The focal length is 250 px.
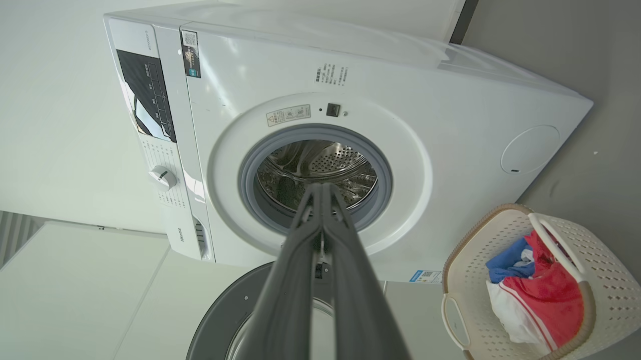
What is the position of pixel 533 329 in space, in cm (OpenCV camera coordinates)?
(38.9, 27.4, 42.4)

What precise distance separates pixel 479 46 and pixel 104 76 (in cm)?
139.5

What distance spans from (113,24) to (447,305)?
81.1 centimetres

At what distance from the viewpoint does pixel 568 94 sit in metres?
0.405

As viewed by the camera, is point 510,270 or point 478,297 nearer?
point 510,270

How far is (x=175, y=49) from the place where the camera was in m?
0.359

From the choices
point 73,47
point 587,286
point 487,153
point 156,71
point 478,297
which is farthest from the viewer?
point 73,47

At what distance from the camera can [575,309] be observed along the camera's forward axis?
1.120 ft

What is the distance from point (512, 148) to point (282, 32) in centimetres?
47.5

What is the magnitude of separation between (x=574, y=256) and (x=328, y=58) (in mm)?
438

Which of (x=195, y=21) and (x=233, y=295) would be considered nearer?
(x=195, y=21)

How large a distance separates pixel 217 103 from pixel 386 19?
719 mm

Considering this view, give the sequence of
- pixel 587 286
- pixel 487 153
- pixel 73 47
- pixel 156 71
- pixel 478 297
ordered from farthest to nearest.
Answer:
pixel 73 47 → pixel 478 297 → pixel 487 153 → pixel 156 71 → pixel 587 286

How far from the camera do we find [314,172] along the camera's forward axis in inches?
38.69

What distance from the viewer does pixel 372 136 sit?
46.6 cm

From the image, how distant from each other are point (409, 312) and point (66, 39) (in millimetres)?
1702

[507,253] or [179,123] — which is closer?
[179,123]

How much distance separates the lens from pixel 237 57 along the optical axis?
1.189 ft

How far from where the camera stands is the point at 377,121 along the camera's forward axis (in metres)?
0.444

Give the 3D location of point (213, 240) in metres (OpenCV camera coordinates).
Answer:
(-0.267, 0.160, 0.629)

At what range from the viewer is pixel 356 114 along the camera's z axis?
0.436 m

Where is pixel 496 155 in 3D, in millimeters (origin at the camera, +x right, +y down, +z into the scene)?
(344, -44, 469)

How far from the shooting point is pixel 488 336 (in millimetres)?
500
